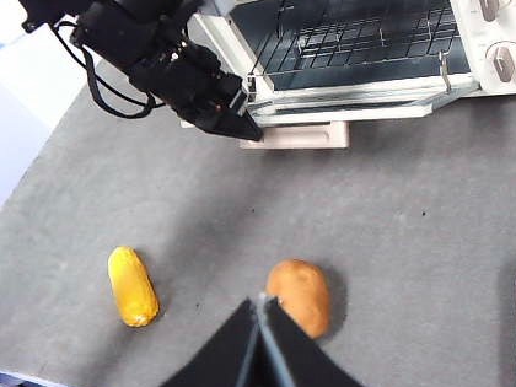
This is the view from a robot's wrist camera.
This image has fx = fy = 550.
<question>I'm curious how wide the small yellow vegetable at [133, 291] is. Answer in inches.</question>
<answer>Approximately 1.7in.</answer>
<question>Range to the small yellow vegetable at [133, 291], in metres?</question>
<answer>Approximately 0.657m.</answer>
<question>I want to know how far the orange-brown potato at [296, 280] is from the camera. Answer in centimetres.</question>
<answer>Approximately 52.9cm.</answer>
